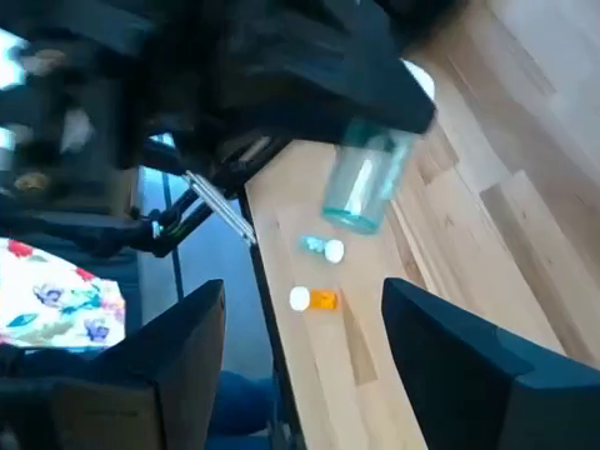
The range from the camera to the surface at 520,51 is 40.4 centimeters.
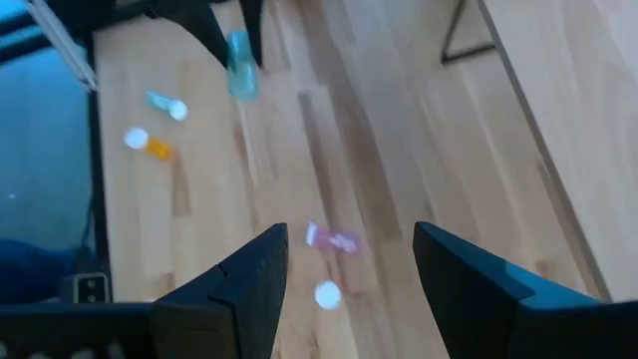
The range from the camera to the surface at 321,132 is 44.2 centimeters.
